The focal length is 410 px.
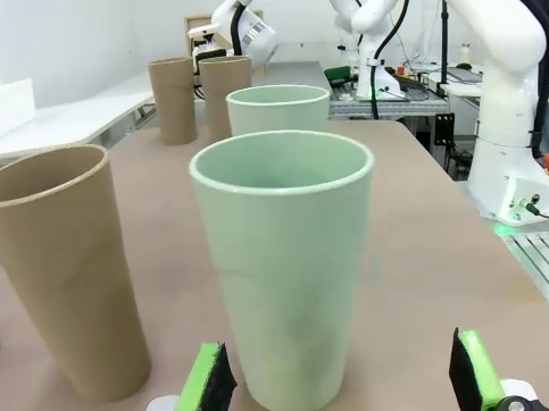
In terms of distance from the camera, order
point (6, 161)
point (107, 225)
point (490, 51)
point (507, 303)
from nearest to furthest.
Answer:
1. point (107, 225)
2. point (507, 303)
3. point (490, 51)
4. point (6, 161)

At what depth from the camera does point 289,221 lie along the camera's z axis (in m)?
0.164

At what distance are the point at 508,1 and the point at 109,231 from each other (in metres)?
0.648

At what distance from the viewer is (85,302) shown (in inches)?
8.34

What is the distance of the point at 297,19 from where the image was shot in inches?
119.56

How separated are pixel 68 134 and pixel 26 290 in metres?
0.915

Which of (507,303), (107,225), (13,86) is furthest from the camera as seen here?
(13,86)

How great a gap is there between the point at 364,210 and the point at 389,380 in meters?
0.145

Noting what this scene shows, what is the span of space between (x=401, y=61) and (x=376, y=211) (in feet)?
7.642

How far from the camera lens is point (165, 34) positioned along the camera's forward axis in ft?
9.954

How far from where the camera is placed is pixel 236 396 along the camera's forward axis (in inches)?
10.07

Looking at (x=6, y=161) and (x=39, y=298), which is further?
(x=6, y=161)

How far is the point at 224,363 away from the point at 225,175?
0.392 ft

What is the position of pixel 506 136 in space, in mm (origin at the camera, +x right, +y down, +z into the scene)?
(412, -128, 649)

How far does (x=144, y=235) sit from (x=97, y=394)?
240mm

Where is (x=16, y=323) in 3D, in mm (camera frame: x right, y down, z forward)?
(-246, 107, 326)

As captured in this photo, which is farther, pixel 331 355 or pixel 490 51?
pixel 490 51

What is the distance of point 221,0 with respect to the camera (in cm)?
297.8

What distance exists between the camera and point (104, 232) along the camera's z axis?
21.5 centimetres

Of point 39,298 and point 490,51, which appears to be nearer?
point 39,298

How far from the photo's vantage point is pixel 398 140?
731mm

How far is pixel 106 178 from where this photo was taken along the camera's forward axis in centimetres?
21.3

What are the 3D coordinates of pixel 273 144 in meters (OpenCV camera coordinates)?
(-0.001, -0.035, 0.235)
